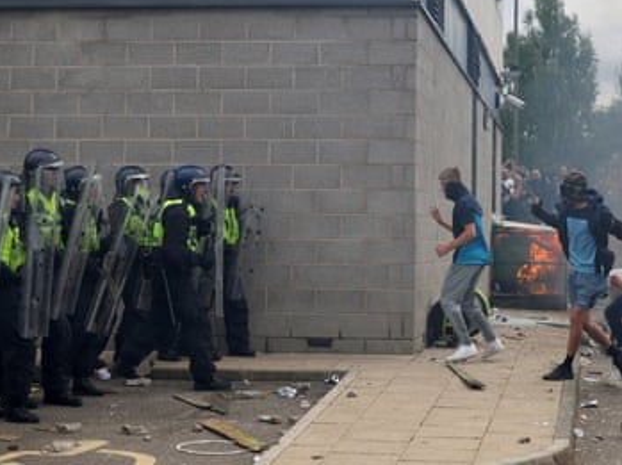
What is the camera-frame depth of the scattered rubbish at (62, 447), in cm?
847.3
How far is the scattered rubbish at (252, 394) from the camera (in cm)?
1078.9
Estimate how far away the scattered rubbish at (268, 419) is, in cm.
950.4
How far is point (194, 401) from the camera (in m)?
10.391
